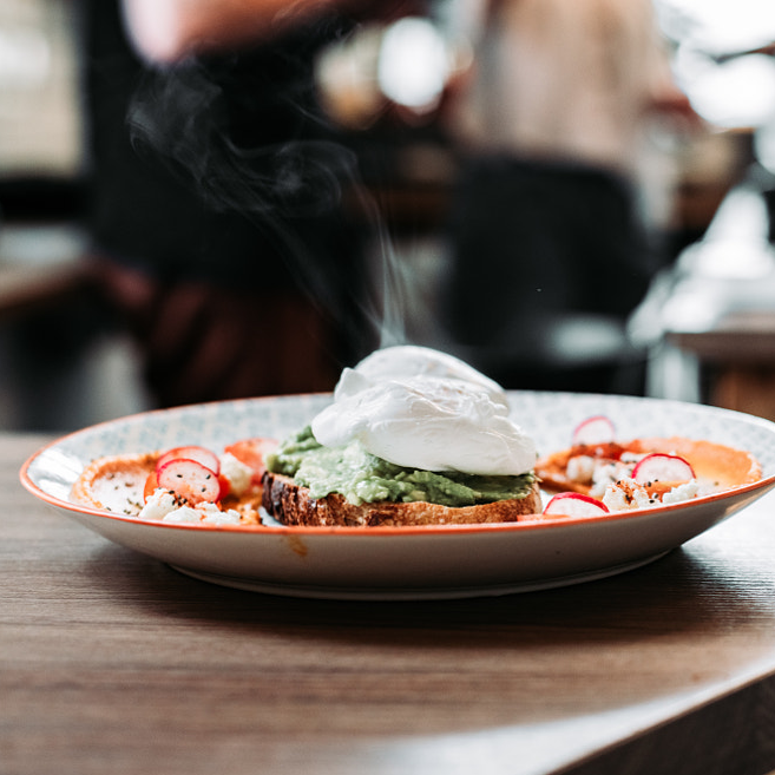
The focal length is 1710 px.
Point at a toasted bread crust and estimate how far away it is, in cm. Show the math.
Pixel: (381, 511)
Edges: (262, 504), (538, 511)
Size in pixels = sqrt((538 - 262)**2 + (511 - 504)**2) = 276 px
True size ~ 9.6 cm
Depth = focal length * true size / size in pixels = 1710 * 9.6 / 276 = 59.5 cm
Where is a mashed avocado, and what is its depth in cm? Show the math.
Pixel: (385, 477)
Edges: (266, 460), (524, 497)
Size in pixels = sqrt((524 - 266)**2 + (497 - 460)**2) = 261 px
True size ~ 9.2 cm
Depth = focal length * true size / size in pixels = 1710 * 9.2 / 261 = 60.3 cm
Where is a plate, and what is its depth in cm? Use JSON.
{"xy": [412, 549], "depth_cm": 53.5}
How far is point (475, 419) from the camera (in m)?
0.60
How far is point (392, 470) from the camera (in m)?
0.60
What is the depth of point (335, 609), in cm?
57.3
